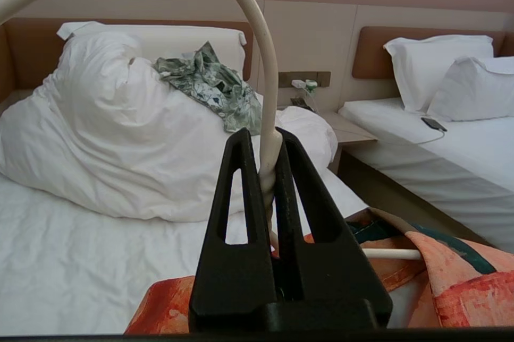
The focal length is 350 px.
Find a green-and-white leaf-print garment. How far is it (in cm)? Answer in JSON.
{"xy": [215, 90], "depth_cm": 95.7}
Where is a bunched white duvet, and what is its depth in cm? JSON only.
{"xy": [102, 140], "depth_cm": 91.8}
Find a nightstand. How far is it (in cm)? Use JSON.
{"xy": [347, 133], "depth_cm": 178.5}
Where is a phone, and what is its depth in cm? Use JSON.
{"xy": [432, 124], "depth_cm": 170.4}
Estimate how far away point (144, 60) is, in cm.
102.1
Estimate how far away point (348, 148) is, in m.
1.941
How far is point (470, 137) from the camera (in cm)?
159.1
